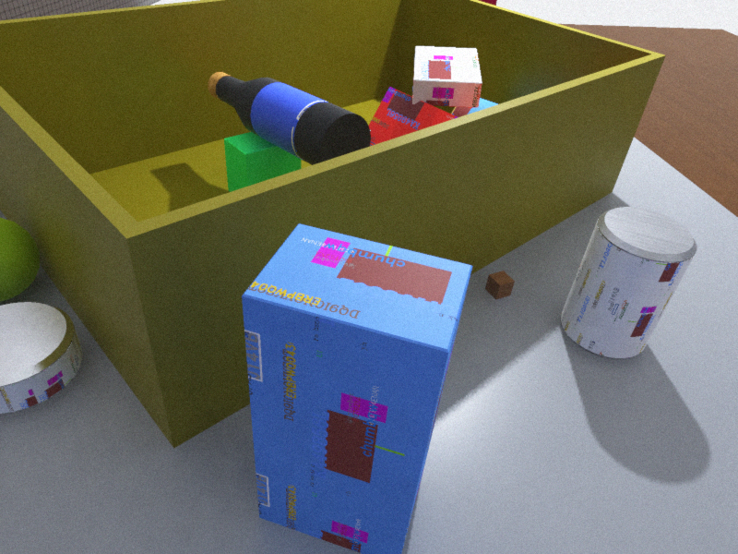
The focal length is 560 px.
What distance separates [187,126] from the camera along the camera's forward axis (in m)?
0.70

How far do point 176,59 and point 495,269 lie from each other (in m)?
0.43

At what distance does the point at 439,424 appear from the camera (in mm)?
410

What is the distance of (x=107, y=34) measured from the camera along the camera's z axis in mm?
583

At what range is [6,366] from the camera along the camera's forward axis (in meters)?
0.38

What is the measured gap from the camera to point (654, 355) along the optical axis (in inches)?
19.08

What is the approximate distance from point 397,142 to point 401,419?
0.670 ft

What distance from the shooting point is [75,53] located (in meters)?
0.57

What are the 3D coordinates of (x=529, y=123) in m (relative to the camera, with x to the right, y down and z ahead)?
(0.138, -0.132, 0.483)

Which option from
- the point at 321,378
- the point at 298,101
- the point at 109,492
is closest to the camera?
the point at 321,378

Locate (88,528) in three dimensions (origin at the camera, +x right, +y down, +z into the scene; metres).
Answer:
(-0.165, 0.148, 0.330)

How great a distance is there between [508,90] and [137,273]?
61.8cm

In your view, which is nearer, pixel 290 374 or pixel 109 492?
pixel 290 374

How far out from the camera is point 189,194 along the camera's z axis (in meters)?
0.63

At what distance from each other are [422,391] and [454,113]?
0.56 metres

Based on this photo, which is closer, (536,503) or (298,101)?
(536,503)

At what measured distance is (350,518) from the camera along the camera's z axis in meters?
0.31
